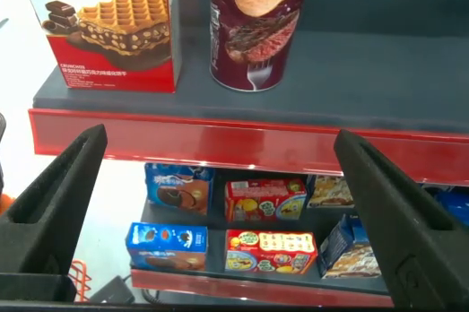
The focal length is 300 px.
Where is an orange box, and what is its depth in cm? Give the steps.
Position in the image: (278, 252)
Edge pixels: (227, 250), (317, 253)
Span in pixels = √((317 - 227)² + (253 - 250)²) = 90 px
Physical span ≈ 14.2 cm
Distance = focal length · physical span / span in pixels = 300 · 14.2 / 90 = 47.3 cm
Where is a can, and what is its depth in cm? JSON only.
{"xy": [254, 13], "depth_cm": 19.5}
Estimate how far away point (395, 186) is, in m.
0.095
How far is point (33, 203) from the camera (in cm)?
8.6
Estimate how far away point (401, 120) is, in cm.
22.1
